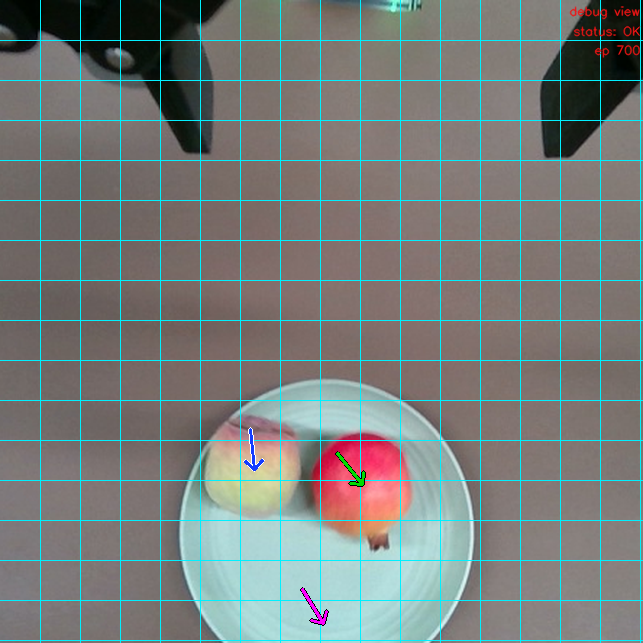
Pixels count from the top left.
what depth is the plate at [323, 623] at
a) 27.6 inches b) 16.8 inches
b)

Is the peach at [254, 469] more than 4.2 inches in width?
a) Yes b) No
b)

